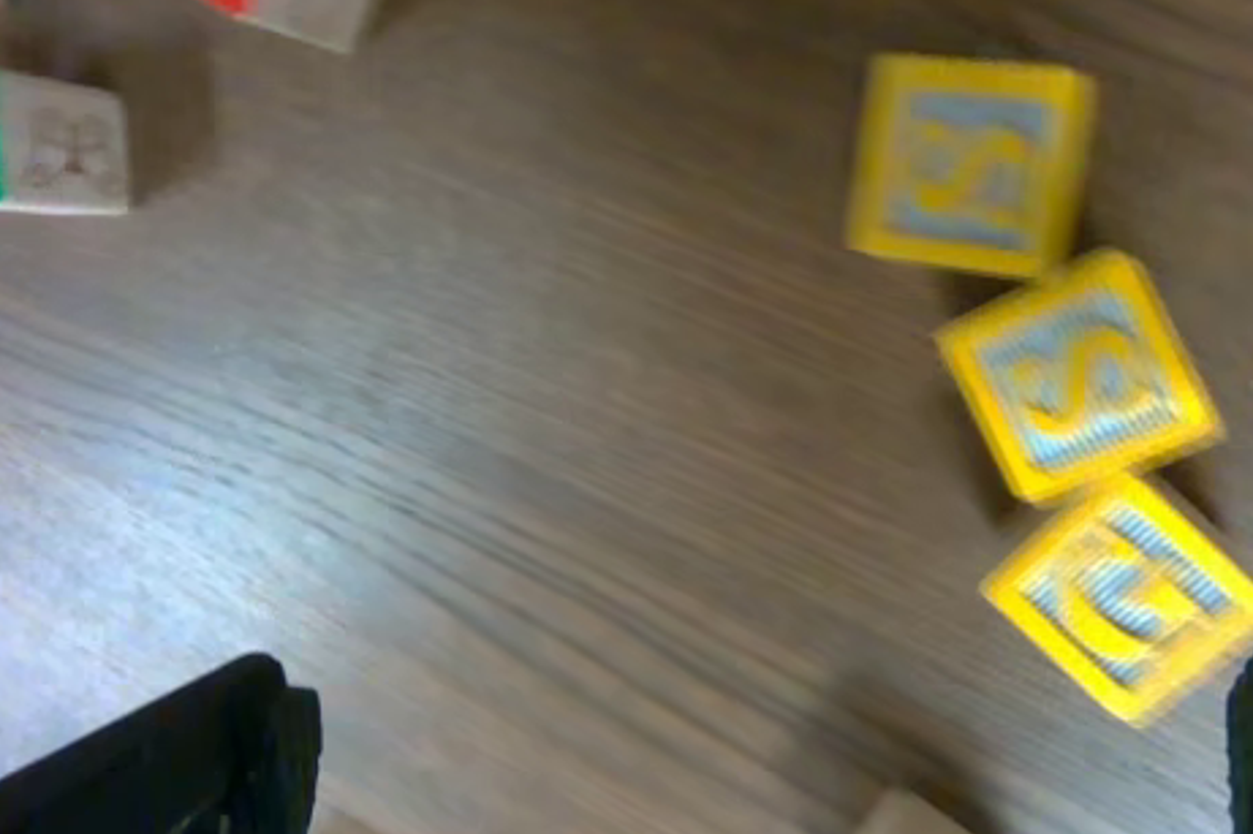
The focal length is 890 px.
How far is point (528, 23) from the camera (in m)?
0.187
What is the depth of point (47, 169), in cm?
20.8
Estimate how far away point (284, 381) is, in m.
0.221
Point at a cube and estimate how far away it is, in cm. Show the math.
Location: (974, 137)
Edges: (859, 145), (1082, 179)
Size in the image = sqrt((1082 - 859)^2 + (179 - 145)^2) = 226 px
Actual size ≈ 3.4 cm
Depth = focal length * actual size / size in the image = 890 * 3.4 / 226 = 13.4 cm
